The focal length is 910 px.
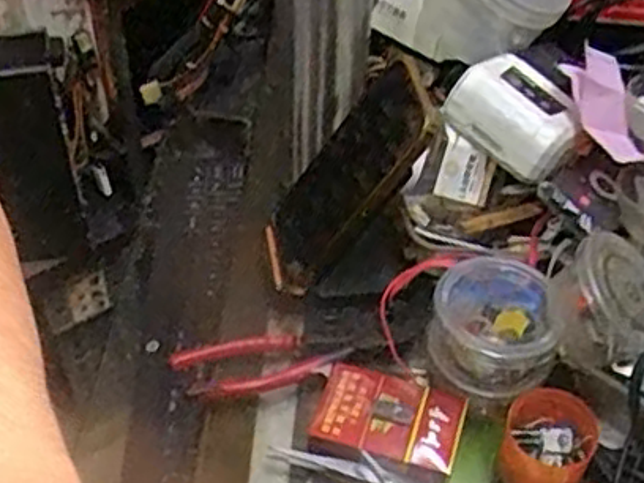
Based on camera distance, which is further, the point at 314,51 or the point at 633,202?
the point at 314,51

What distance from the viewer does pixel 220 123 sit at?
0.990 meters

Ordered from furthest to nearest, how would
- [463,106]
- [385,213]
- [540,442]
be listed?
1. [385,213]
2. [463,106]
3. [540,442]

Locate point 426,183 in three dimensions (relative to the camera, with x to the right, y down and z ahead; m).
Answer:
(0.072, -0.039, 0.619)

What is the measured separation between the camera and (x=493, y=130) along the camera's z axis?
0.593 meters

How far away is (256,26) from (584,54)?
476 mm

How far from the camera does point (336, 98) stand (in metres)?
0.649

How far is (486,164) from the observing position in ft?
2.002

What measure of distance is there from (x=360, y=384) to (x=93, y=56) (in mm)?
605

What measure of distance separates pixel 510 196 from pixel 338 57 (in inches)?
6.33

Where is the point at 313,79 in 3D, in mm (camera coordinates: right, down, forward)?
(-6, -117, 660)

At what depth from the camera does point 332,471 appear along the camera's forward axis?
53.9 cm

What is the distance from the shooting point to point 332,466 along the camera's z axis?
0.539 meters

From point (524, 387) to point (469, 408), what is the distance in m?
0.040

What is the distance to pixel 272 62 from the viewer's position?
0.979m

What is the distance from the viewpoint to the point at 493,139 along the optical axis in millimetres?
593

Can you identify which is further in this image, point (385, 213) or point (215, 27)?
point (215, 27)

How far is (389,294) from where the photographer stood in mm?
607

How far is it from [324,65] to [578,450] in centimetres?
30.8

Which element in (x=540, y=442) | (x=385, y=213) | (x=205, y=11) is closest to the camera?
(x=540, y=442)

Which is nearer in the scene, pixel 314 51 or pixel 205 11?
pixel 314 51

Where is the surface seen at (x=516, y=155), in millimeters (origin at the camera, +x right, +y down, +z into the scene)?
(127, -56, 586)

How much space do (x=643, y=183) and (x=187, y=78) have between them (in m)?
0.612
